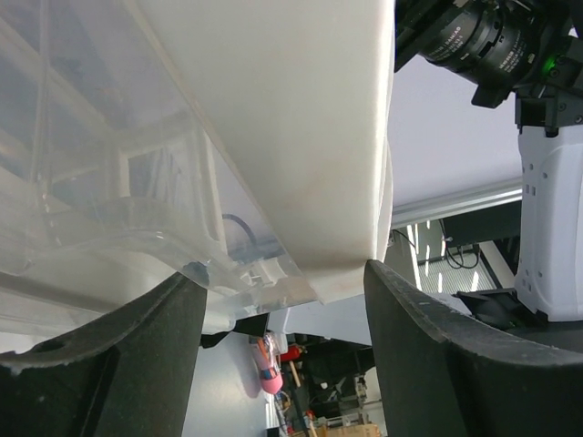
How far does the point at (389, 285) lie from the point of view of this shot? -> About 11.4 cm.
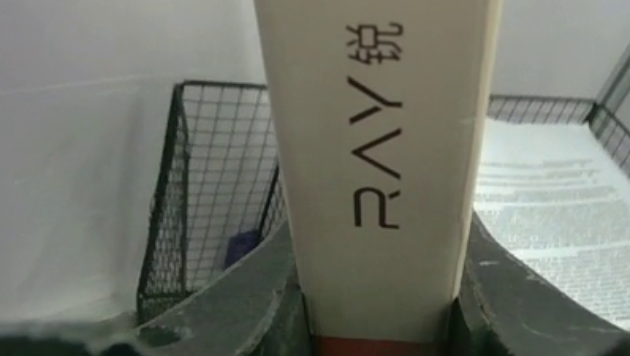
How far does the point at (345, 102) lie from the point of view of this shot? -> About 7.0 cm.
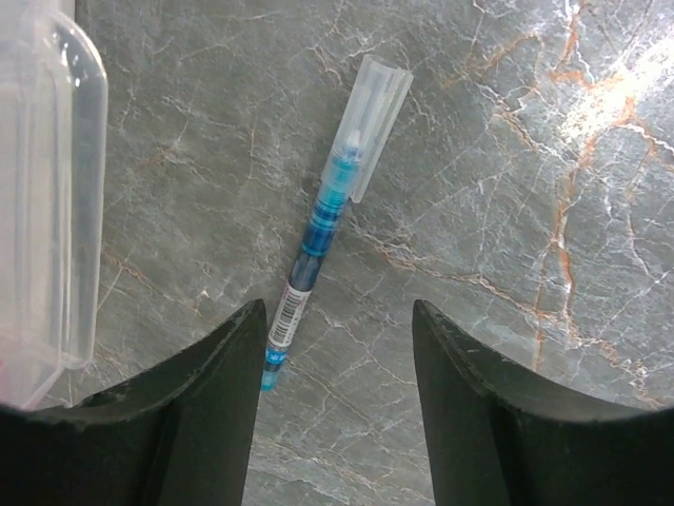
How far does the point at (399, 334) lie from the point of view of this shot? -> About 17.7 cm.
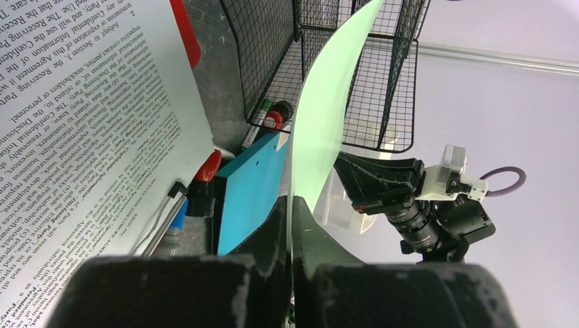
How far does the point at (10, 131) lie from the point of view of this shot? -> About 12.5 cm.
